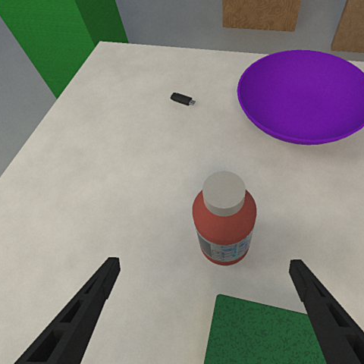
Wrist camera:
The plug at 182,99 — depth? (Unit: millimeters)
Somewhere near 384 millimeters.
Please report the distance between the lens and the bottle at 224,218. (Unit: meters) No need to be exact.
About 0.19 meters.
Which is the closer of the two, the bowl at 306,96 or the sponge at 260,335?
The sponge is nearer the lens.
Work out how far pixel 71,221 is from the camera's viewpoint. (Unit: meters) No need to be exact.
The camera is 0.31 meters from pixel 71,221.
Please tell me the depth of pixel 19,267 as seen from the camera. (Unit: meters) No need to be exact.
It's roughly 0.29 meters from the lens.
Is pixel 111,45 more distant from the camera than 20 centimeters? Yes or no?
Yes
